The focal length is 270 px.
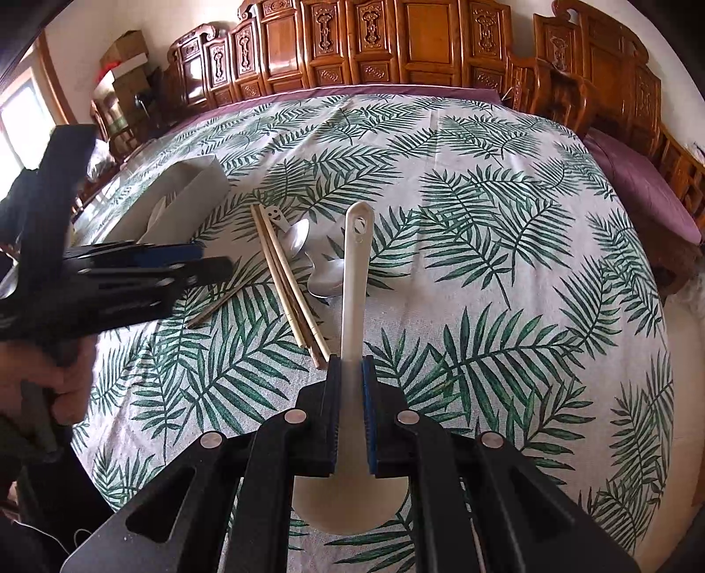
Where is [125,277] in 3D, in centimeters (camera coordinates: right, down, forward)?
(-11.4, -1.0, 10.2)

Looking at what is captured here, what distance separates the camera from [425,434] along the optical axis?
71 millimetres

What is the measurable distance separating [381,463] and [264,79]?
1.59 m

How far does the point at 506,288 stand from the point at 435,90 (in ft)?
3.24

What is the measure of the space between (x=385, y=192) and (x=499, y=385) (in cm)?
21.2

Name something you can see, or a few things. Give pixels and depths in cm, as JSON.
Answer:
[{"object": "cream spoon", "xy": [357, 273], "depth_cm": 13.7}, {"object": "tray", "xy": [190, 194], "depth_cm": 26.0}, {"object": "palm-leaf cloth", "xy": [485, 265], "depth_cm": 20.2}]

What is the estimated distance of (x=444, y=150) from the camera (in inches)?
11.99

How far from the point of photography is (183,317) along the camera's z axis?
219 mm

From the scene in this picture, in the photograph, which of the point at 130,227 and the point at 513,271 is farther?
the point at 130,227

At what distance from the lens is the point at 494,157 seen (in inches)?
11.34

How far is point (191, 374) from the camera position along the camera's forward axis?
0.19m

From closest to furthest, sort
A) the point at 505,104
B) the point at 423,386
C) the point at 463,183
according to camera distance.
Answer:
the point at 423,386 → the point at 463,183 → the point at 505,104

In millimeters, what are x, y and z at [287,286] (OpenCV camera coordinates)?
(-51, -9, 212)

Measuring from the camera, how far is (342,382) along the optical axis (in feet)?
0.37

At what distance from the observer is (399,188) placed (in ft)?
0.88

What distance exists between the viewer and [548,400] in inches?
5.38

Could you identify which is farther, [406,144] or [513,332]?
[406,144]

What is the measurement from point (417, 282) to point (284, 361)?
11.3cm
